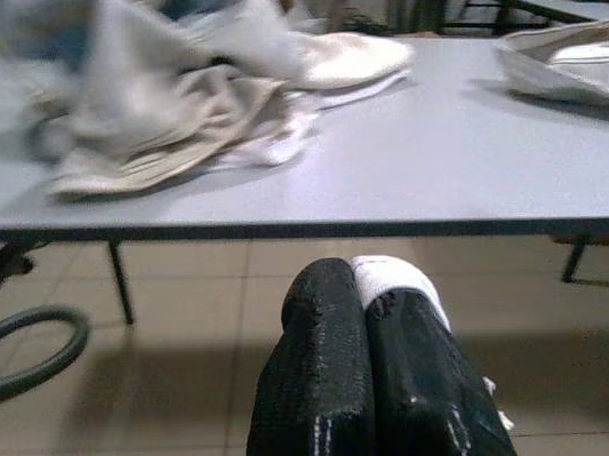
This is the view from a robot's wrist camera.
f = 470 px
distant one of the surface at (518,85), the surface at (328,296)	surface at (518,85)
lens-to-surface at (26,120) distance (inches)	19.2
straight-line distance the surface at (377,337) to the surface at (421,202) (inches)	13.2
depth reading for the surface at (377,337) (inches)	2.7
the surface at (328,296) → the surface at (325,278) length (inches)	0.3
camera range to the surface at (325,278) (inches)	3.2
